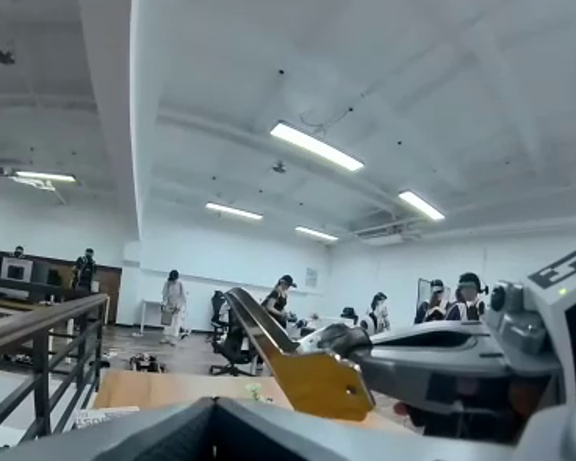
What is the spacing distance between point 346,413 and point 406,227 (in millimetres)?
5611

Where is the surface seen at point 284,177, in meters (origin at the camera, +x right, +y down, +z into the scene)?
(-0.051, -0.953, 4.387)

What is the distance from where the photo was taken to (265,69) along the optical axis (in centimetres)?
242.8

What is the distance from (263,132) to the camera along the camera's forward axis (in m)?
3.377

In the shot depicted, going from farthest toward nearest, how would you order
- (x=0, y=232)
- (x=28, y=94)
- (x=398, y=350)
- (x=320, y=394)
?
(x=0, y=232), (x=28, y=94), (x=398, y=350), (x=320, y=394)

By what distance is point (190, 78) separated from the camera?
2405 mm

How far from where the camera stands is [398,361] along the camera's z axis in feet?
0.443

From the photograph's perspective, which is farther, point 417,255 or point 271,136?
point 417,255

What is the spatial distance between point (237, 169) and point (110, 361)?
3600mm

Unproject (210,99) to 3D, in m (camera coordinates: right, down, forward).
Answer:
(-0.845, -1.666, 2.736)

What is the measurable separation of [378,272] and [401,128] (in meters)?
3.346

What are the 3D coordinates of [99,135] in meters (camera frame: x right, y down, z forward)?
(-2.708, -1.648, 2.830)

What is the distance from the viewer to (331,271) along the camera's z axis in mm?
6304

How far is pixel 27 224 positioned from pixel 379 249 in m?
7.912

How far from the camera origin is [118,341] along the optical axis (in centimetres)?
281.5

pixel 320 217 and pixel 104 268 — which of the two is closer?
pixel 104 268

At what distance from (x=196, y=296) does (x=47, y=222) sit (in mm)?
3679

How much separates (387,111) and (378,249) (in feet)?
11.529

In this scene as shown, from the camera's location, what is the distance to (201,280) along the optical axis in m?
4.781

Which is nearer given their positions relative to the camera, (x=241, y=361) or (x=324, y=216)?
(x=241, y=361)

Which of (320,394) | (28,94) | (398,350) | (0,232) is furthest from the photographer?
(0,232)

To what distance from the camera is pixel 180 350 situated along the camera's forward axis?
3.184 m

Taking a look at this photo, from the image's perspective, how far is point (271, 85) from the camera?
2.639 meters
